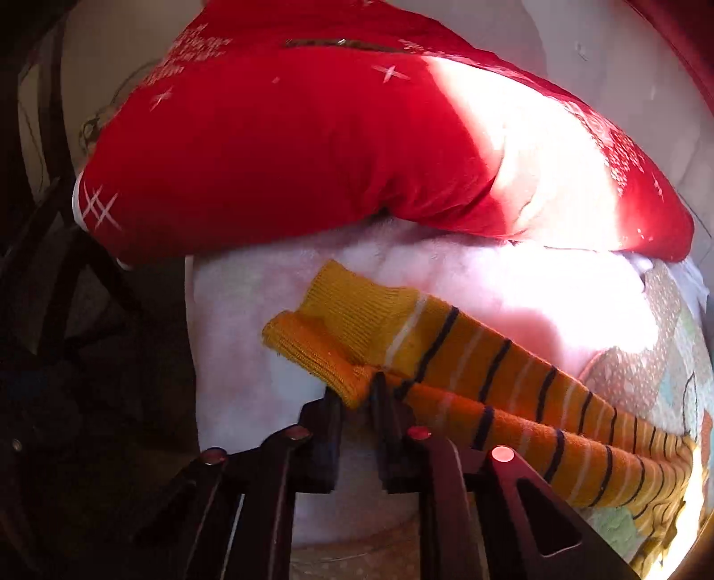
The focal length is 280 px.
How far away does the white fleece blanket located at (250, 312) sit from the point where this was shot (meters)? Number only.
0.149
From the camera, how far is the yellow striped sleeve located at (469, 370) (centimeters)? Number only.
13.3
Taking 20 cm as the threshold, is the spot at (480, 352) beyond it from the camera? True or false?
false
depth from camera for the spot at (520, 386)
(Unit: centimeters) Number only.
12.9
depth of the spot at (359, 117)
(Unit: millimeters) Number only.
111
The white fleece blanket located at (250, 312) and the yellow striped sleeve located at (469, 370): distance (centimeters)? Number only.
12.4
